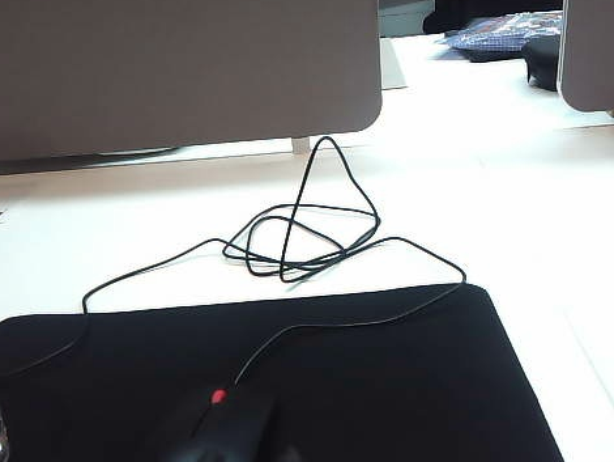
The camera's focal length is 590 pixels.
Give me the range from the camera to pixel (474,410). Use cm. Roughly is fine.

32 centimetres

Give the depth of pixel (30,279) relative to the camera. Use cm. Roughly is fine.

51 centimetres

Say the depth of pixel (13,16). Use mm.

678 millimetres

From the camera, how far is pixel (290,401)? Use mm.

335 millimetres

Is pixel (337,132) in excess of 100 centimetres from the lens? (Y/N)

N

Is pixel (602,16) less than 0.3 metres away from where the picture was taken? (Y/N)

N

